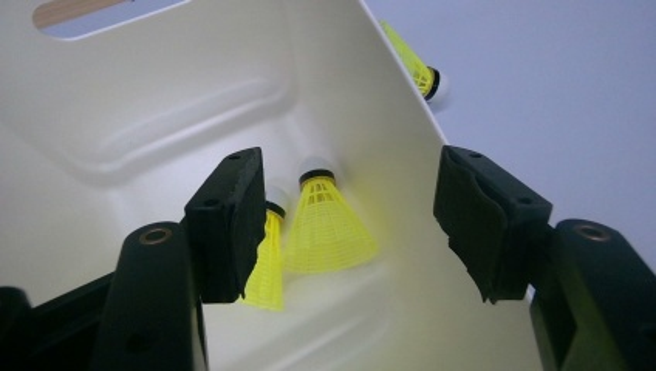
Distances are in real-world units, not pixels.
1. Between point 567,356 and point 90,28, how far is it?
Around 36.1cm.
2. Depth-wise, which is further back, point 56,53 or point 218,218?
Point 56,53.
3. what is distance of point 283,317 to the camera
Around 23.8cm.
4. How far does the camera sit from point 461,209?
Around 9.4cm.
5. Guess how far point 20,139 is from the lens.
Around 19.7cm.
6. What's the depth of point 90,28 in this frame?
Around 27.6cm.
